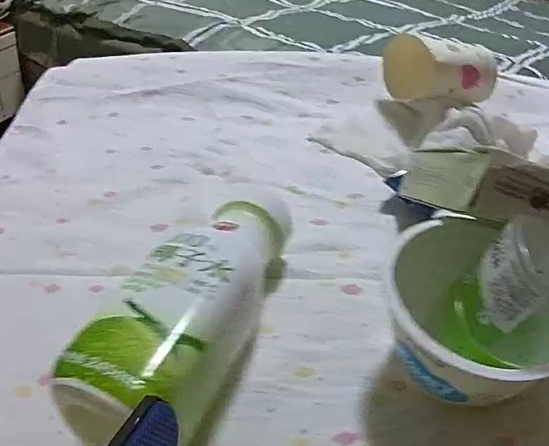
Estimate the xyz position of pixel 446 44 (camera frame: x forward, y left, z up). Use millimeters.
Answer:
(389, -142, 158)

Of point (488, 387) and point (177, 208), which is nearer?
point (488, 387)

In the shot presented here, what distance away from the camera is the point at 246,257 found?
0.22 m

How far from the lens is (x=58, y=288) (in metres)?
0.26

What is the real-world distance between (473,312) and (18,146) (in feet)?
1.26

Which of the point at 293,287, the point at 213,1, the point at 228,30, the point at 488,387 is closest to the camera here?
the point at 488,387

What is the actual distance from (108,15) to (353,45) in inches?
30.60

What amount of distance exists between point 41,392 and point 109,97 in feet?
1.00

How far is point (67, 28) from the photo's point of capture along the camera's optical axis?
147.6cm

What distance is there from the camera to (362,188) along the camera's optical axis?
0.34 metres

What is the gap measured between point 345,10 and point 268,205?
1327 millimetres

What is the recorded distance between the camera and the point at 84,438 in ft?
0.56

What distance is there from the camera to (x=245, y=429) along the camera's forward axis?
19.6 cm

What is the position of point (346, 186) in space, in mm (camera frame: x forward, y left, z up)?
(339, -49, 25)

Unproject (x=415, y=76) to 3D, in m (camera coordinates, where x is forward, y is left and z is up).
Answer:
(0.394, -0.115, 0.126)

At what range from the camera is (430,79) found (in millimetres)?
375

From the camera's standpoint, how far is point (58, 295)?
0.848 feet

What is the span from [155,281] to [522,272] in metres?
0.14

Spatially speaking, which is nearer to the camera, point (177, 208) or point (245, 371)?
point (245, 371)

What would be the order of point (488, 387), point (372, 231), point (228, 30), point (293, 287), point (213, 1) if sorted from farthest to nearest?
point (213, 1)
point (228, 30)
point (372, 231)
point (293, 287)
point (488, 387)

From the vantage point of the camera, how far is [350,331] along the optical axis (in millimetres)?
239

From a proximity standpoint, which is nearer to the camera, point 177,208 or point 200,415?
point 200,415

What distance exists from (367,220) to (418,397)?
0.13 m
